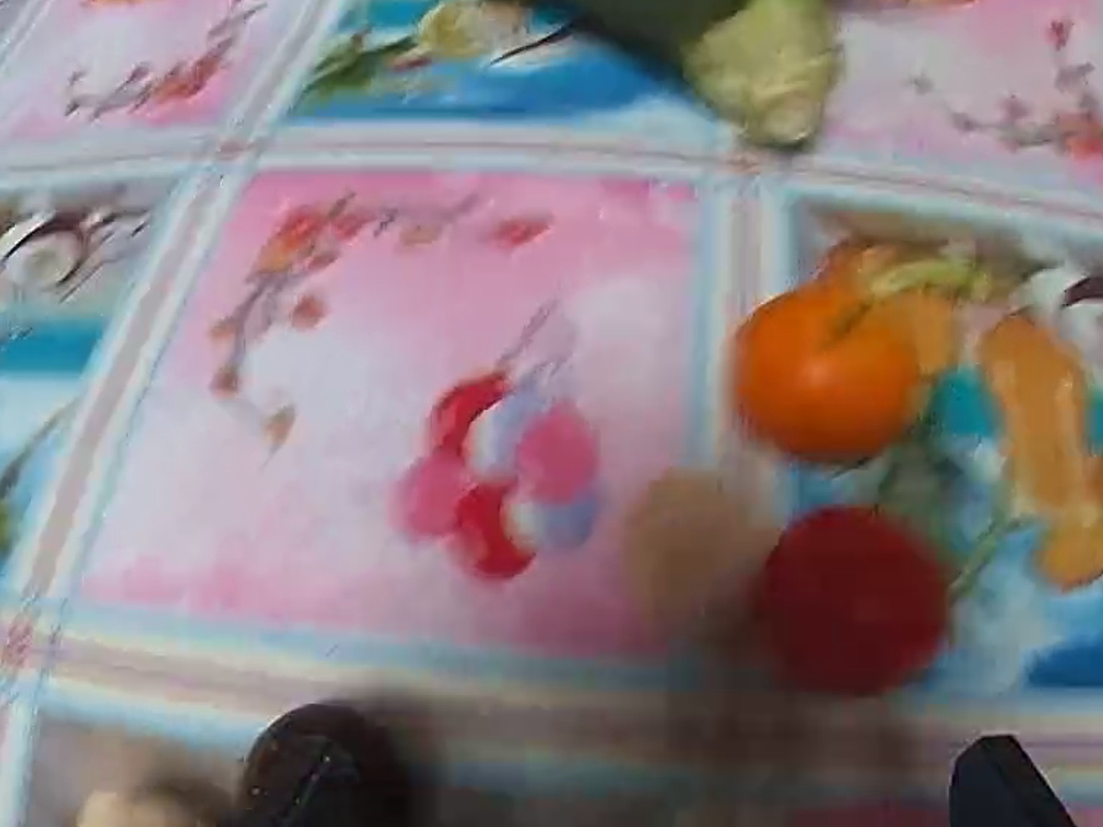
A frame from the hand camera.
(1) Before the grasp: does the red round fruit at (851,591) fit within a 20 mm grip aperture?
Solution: No.
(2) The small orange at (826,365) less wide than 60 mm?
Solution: Yes.
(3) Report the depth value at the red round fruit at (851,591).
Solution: 138 mm.
